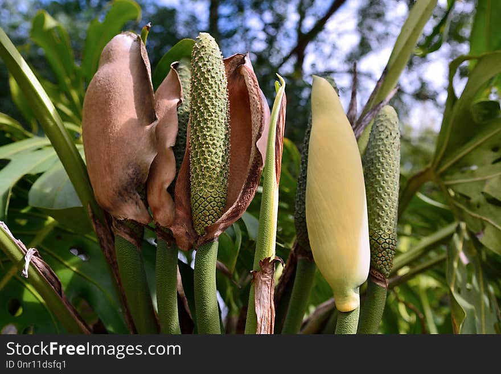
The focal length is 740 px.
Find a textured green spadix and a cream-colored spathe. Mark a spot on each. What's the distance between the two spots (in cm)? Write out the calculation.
Textured green spadix: pixel (208, 133), depth ≈ 80.6 cm
Cream-colored spathe: pixel (336, 198), depth ≈ 76.6 cm
Offset across the image ≈ 15.2 cm
Depth offset = 80.6 − 76.6 = 4.0 cm
Total distance = √(offset across the image² + depth offset²) = √(15.2² + 4.0²) = 15.7 cm
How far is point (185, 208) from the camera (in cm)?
81.5
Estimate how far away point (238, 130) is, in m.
0.857
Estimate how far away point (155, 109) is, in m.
0.844
